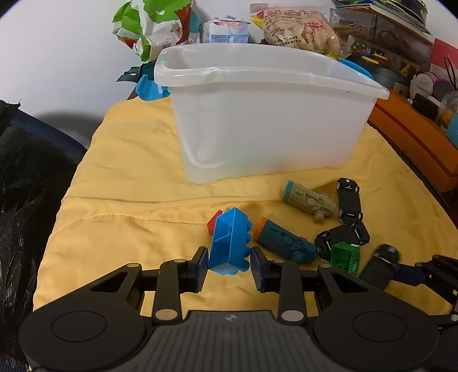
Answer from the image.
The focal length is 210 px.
gripper opening for the blue building block: 26 mm.
depth reading for the blue building block: 147 mm.
the blue building block tip-to-tip length: 50 mm.
